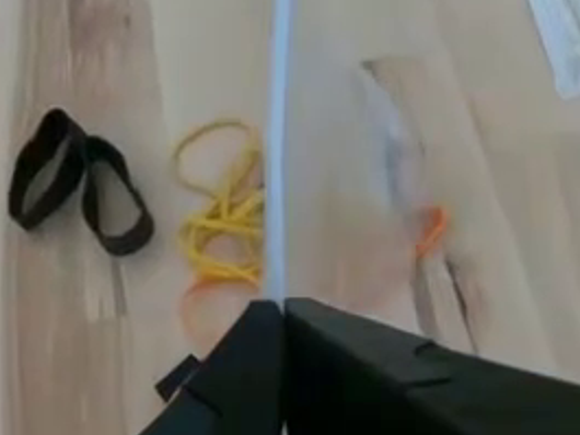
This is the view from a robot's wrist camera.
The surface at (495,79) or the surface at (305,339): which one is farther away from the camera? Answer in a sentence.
My answer is the surface at (495,79).
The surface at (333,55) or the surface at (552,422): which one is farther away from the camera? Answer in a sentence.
My answer is the surface at (333,55).
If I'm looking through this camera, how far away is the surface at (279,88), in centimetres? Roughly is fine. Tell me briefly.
32cm from the camera.
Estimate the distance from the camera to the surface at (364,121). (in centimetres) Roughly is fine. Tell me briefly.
32cm from the camera.
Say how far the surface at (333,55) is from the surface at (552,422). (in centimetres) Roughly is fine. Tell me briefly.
29cm or so.
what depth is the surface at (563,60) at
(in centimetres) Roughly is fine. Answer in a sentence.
I'd estimate 32cm.
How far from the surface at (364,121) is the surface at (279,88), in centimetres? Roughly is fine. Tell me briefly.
Roughly 4cm.
